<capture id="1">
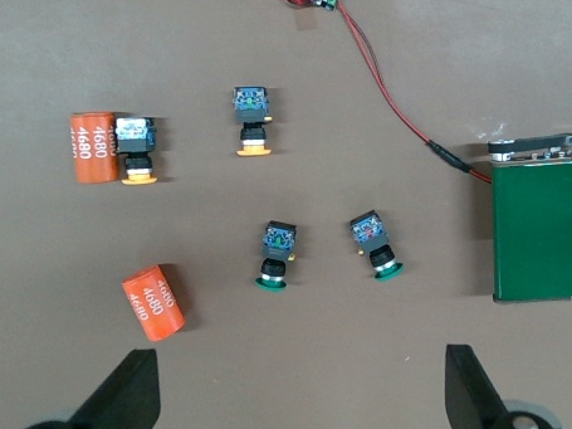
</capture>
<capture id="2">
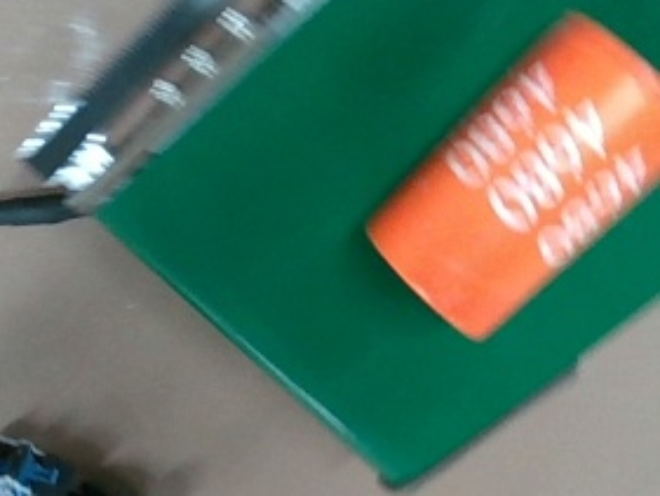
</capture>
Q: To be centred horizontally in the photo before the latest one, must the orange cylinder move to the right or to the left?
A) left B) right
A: B
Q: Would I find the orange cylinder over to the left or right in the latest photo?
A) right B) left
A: A
